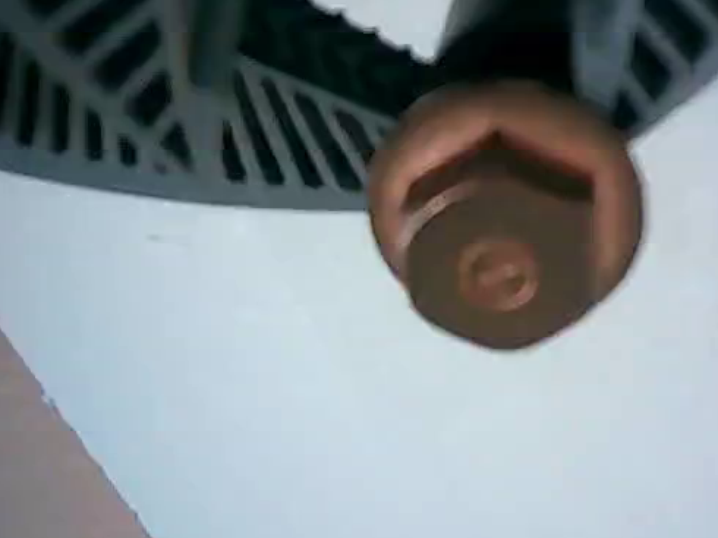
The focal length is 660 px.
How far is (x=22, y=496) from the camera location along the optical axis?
192 mm

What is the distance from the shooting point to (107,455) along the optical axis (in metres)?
0.207

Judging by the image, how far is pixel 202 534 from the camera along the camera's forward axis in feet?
0.663

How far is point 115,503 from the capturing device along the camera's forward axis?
200 mm

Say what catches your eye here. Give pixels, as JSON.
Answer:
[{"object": "dark sleeve", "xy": [516, 5]}]

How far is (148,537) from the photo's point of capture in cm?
19.7

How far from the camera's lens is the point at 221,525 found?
0.675 feet

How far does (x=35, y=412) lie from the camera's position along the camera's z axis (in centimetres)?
20.7
